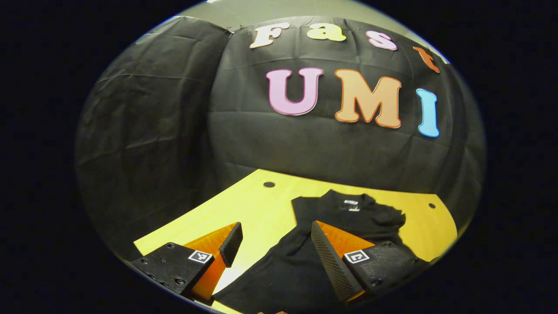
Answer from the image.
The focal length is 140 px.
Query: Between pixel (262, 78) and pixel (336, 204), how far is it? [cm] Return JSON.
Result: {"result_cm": 80.2}
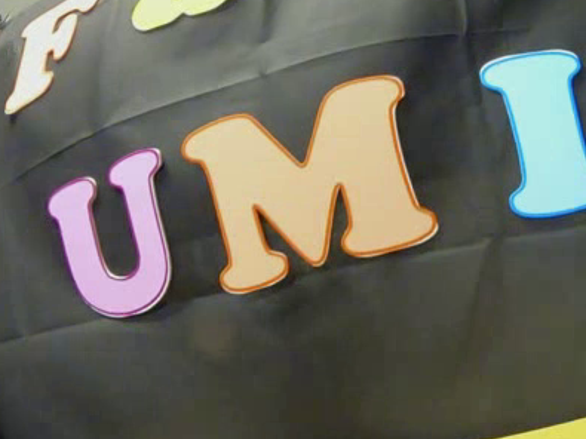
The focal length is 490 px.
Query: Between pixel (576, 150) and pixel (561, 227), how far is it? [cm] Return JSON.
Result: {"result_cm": 14.3}
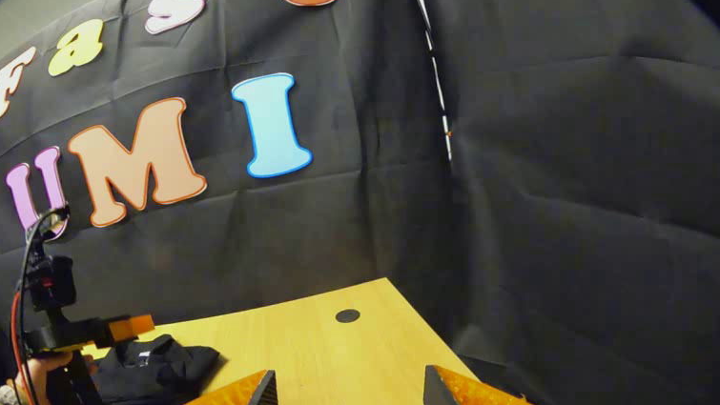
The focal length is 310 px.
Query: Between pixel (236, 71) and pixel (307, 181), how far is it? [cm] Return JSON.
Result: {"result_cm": 39.4}
